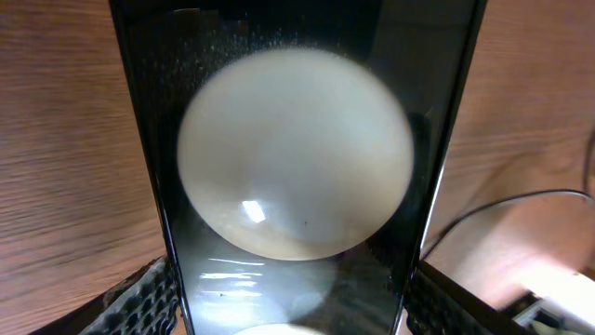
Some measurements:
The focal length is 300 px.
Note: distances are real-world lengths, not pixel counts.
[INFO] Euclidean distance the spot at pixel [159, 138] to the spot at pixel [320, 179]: 0.04m.
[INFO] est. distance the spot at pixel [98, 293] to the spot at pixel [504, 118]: 0.32m.
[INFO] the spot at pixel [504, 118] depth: 0.26m.
